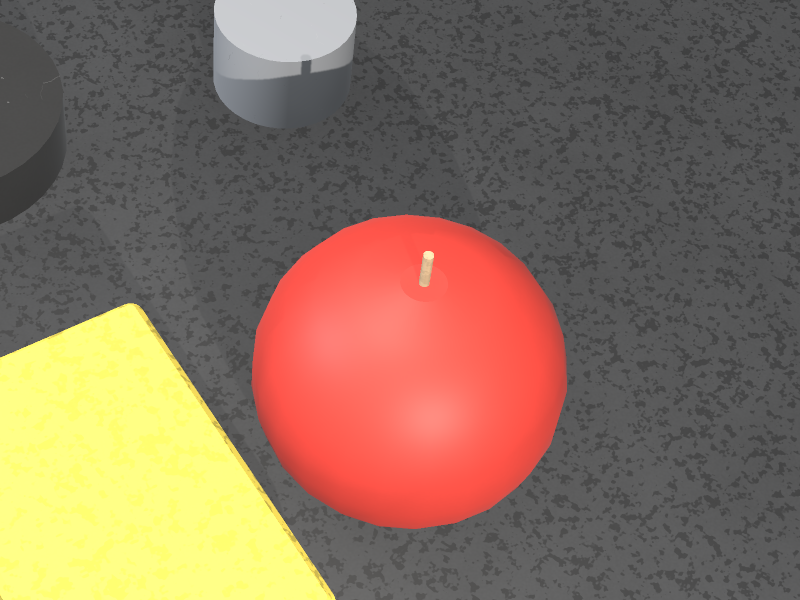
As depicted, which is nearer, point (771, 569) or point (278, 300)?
point (278, 300)

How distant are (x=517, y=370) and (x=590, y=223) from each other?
0.396 feet

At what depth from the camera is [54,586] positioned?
0.39m

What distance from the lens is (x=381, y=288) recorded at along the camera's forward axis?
402mm

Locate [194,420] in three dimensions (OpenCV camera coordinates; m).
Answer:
(-0.050, 0.029, 0.422)

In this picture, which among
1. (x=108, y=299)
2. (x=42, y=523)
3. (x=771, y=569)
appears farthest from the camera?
(x=108, y=299)

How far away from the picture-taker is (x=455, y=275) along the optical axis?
0.41 metres

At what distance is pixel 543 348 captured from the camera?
16.16 inches

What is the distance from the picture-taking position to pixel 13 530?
400 millimetres

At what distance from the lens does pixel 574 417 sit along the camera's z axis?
0.47 metres

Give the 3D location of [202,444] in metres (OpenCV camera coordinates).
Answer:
(-0.047, 0.035, 0.418)

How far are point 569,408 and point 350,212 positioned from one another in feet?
0.29

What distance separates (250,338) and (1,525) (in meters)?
0.10

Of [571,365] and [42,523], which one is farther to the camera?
[571,365]

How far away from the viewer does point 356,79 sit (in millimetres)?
540

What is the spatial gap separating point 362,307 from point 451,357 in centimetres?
2.4

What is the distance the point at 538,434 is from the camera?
1.353 feet
